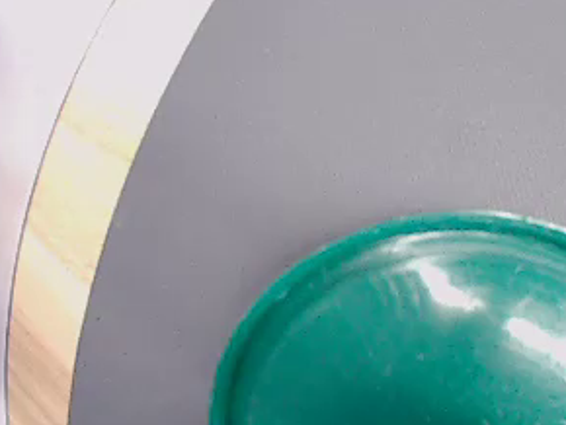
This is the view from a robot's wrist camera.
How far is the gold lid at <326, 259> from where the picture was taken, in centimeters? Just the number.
gold lid not visible

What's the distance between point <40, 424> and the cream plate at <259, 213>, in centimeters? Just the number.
no cream plate visible

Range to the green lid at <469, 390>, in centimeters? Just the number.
7.8

